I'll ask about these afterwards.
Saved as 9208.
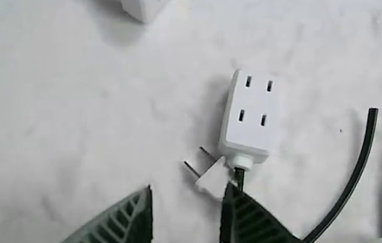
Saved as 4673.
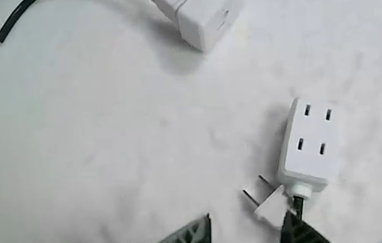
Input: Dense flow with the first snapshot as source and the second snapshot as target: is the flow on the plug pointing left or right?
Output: Right
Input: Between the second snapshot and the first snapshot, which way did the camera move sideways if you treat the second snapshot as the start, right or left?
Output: Right
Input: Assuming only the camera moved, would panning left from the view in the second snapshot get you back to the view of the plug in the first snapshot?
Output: No
